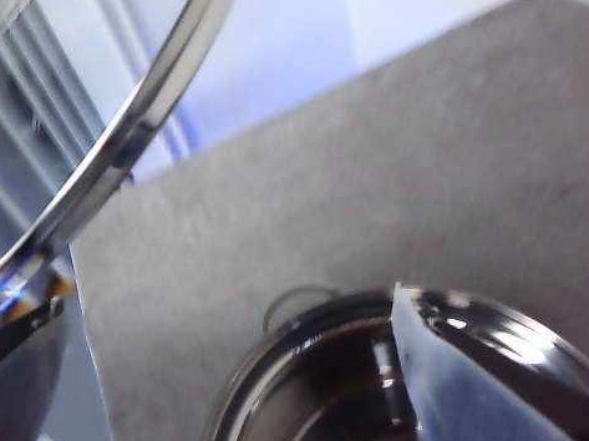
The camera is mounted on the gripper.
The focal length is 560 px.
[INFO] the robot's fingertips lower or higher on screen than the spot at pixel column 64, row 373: higher
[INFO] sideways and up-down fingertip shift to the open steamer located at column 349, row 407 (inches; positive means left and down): -3.4, 8.7
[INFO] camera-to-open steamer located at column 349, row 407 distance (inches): 16.5
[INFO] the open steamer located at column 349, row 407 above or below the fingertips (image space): below
